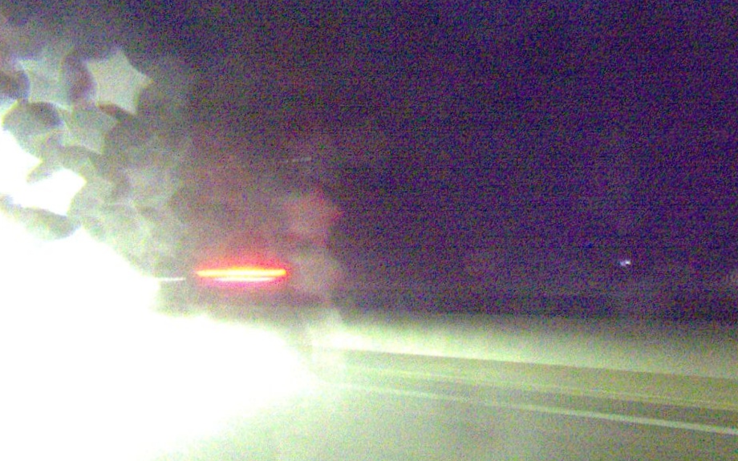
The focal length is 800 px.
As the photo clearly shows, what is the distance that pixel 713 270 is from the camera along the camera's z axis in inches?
1217

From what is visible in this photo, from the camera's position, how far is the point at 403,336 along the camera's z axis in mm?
11622

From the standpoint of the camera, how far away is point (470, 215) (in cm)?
4081

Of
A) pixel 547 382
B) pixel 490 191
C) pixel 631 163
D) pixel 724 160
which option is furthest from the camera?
pixel 490 191

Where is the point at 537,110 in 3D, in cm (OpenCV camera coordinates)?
(841, -580, 4019)

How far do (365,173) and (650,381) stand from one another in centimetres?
3727

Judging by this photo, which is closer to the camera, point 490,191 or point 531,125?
point 531,125

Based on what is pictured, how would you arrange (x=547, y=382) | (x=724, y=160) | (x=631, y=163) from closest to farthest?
(x=547, y=382) → (x=724, y=160) → (x=631, y=163)

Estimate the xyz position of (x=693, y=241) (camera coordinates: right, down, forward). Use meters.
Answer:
(13.02, 0.46, 32.30)

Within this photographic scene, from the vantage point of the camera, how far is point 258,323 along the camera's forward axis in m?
13.7

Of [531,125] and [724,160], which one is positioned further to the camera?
[531,125]

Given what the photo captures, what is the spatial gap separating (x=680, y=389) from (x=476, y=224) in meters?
29.7

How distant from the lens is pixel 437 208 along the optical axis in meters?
41.6

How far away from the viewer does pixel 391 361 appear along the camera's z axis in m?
11.7

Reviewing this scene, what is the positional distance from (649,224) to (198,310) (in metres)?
25.8

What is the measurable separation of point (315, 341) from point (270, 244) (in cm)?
2522

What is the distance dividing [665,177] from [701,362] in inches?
1230

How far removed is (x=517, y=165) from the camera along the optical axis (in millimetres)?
36690

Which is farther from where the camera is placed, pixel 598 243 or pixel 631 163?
pixel 631 163

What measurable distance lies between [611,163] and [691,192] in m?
3.75

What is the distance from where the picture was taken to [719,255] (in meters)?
32.6

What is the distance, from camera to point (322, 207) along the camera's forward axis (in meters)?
37.6

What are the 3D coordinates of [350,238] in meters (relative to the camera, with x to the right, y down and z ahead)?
(-0.91, 0.40, 41.04)
